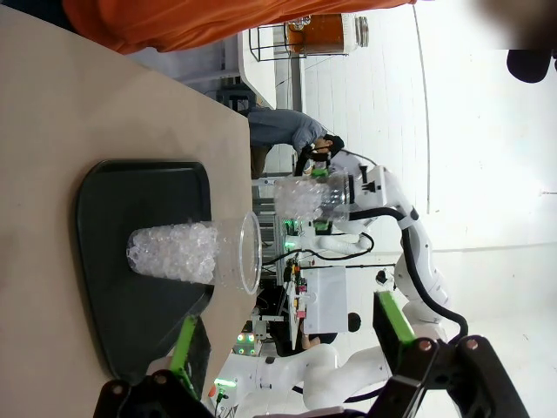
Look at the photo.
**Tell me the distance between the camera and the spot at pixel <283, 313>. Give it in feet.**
8.7

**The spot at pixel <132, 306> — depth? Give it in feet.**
1.1

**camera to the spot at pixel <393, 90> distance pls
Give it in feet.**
12.7

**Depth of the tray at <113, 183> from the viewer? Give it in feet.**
1.0

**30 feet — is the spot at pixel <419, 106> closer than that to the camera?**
yes

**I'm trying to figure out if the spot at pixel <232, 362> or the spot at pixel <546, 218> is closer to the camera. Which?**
spot at pixel <232, 362>

